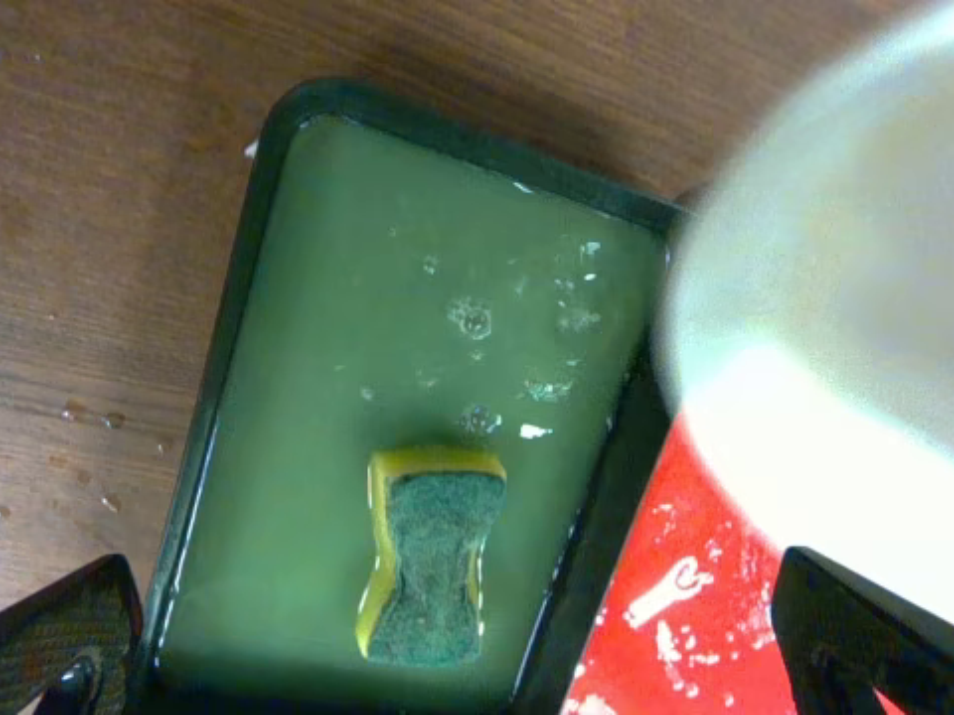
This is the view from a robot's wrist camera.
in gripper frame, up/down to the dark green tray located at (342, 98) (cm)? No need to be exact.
Up: 5 centimeters.
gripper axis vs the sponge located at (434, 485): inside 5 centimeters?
Nope.
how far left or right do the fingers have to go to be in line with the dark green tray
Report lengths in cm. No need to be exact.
Left: 4 centimeters.
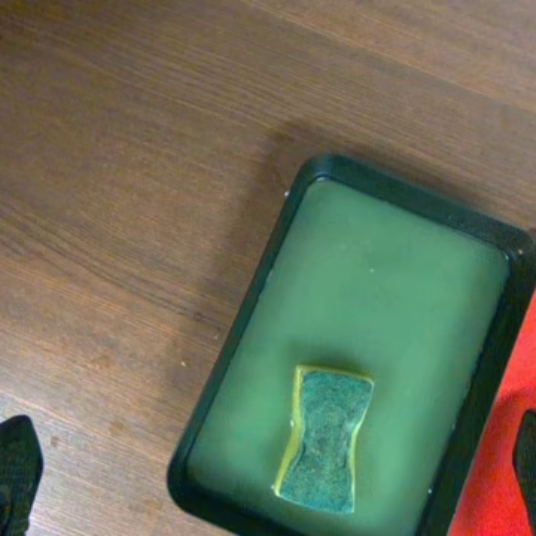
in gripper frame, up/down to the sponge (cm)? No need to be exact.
Down: 21 centimeters.
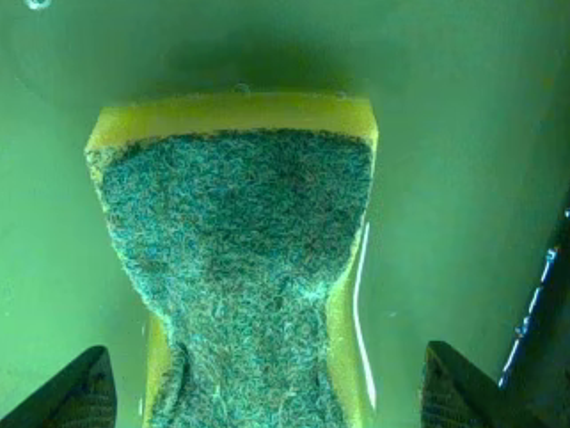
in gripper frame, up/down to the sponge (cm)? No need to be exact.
Up: 3 centimeters.
